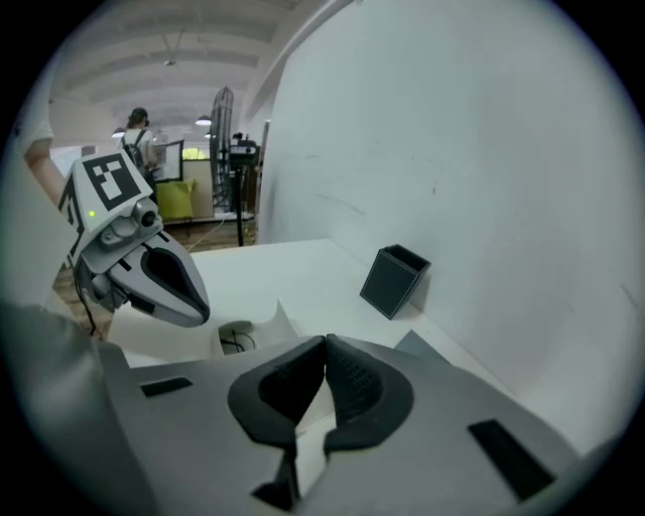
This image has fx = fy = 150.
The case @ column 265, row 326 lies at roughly 23.1cm from the camera.
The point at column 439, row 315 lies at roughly 29.9cm from the camera.
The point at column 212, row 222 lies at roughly 195.2cm from the camera.
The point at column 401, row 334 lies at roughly 27.1cm from the camera.
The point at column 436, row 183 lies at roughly 27.4cm from the camera.
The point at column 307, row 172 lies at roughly 67.8cm from the camera.
